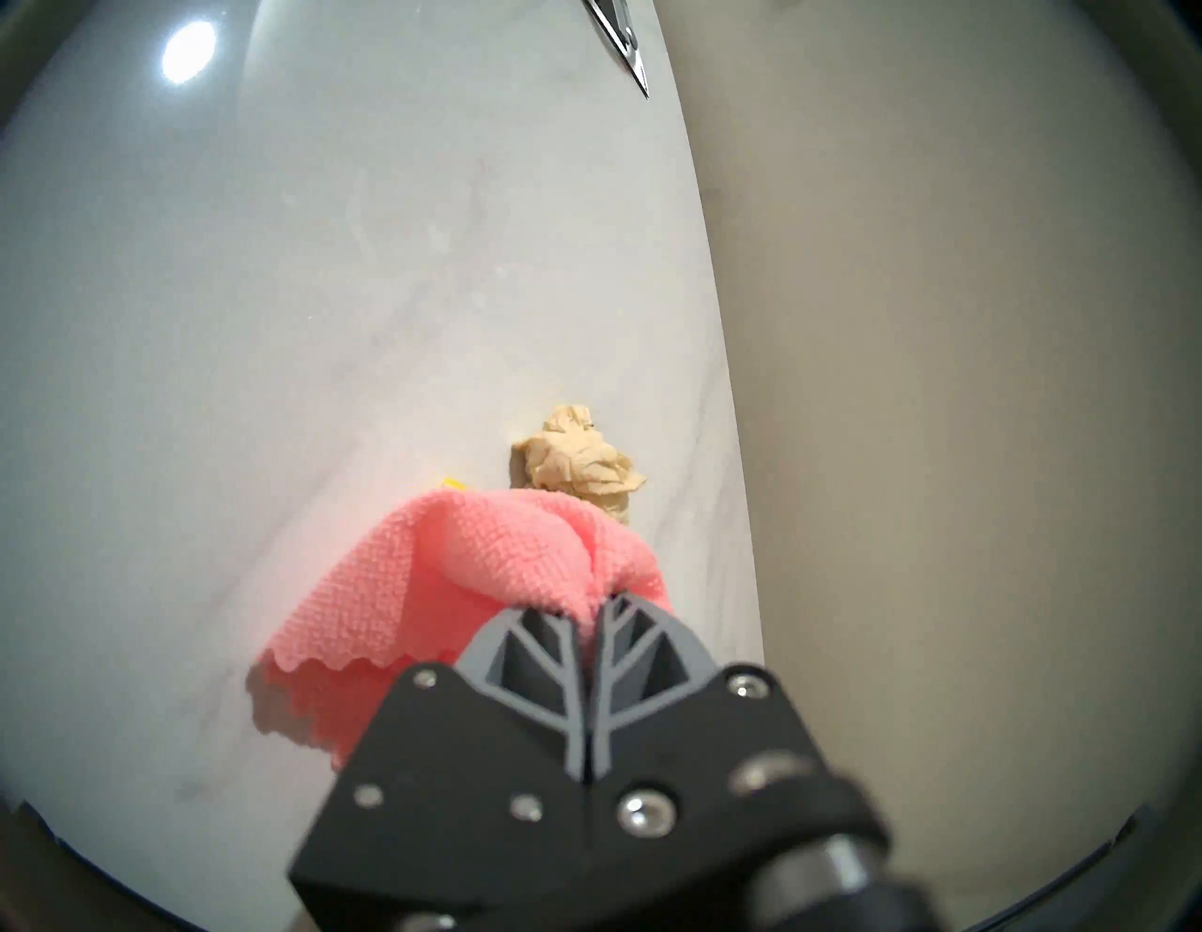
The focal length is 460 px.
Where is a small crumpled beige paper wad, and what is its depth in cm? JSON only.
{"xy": [575, 464], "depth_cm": 19.2}
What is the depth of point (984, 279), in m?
0.681
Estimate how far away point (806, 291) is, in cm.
82.7
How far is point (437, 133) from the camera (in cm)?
18.1
